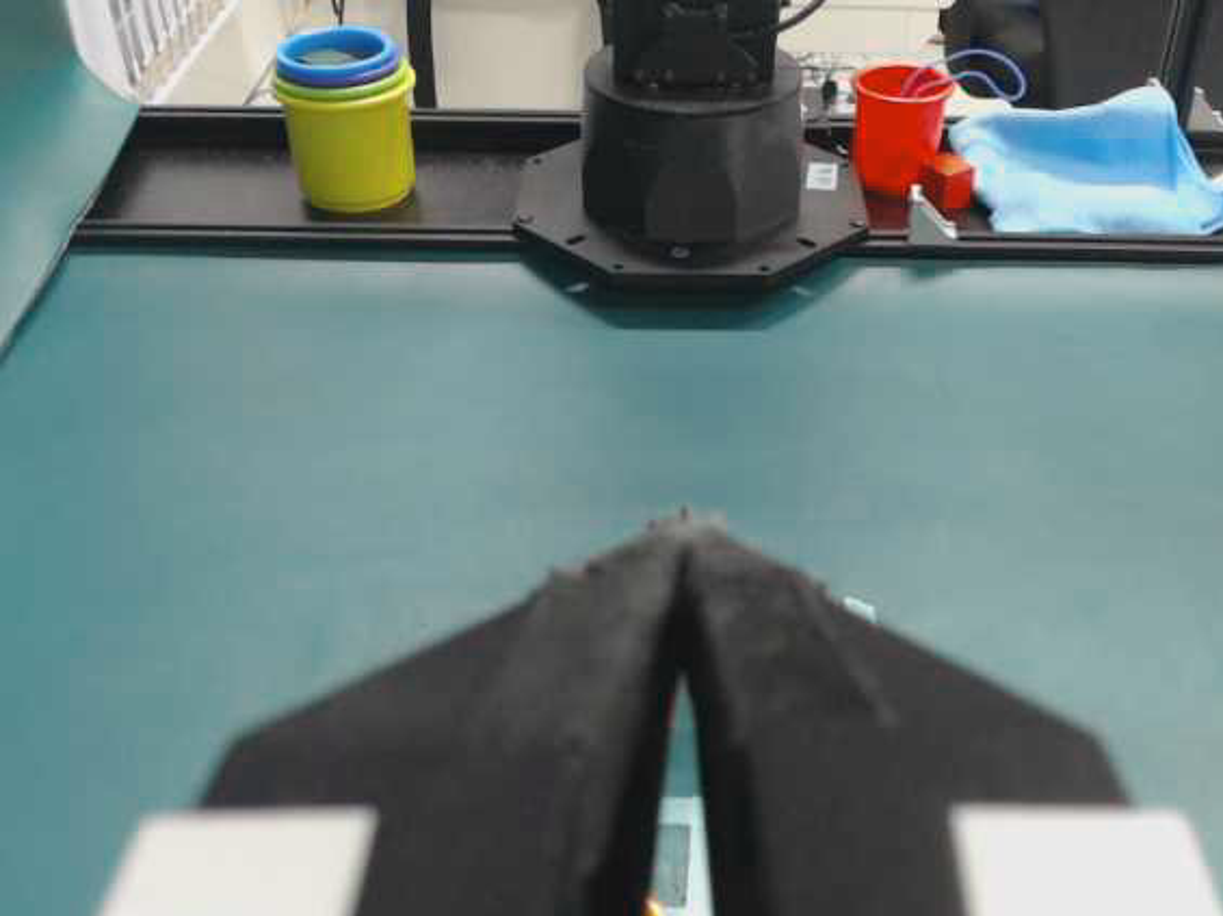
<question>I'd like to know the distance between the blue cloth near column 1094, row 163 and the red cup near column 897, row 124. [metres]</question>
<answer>0.138 m</answer>
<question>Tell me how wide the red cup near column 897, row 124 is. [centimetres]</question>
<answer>5.0 cm</answer>
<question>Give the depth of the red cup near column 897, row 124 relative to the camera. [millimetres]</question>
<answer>787 mm</answer>
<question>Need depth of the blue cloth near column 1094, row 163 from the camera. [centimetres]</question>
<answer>83.7 cm</answer>
